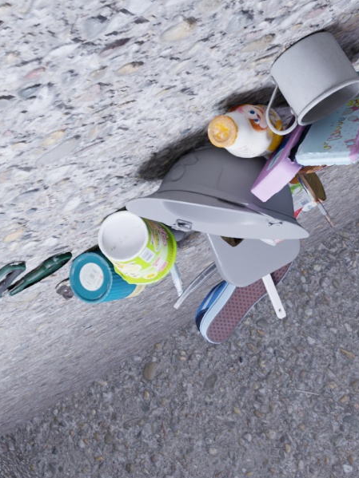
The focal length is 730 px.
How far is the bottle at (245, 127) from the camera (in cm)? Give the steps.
Endpoints: (207, 127), (283, 127)
Actual size ~ 8.8 cm
Size in pixels = 283 - 207 = 76 px
Distance = focal length * actual size / size in pixels = 730 * 8.8 / 76 = 84.5 cm
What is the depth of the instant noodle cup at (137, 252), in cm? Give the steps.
Endpoints: (98, 246), (177, 246)
Actual size ~ 11.0 cm
Size in pixels = 177 - 98 = 79 px
Distance = focal length * actual size / size in pixels = 730 * 11.0 / 79 = 101.6 cm
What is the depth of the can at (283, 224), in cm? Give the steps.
Endpoints: (300, 186), (270, 244)
Actual size ~ 11.0 cm
Size in pixels = sqrt((300 - 270)**2 + (244 - 186)**2) = 65 px
Distance = focal length * actual size / size in pixels = 730 * 11.0 / 65 = 123.5 cm
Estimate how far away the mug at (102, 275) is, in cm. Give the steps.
Endpoints: (70, 286), (143, 286)
Actual size ~ 11.2 cm
Size in pixels = 143 - 70 = 73 px
Distance = focal length * actual size / size in pixels = 730 * 11.2 / 73 = 112.0 cm
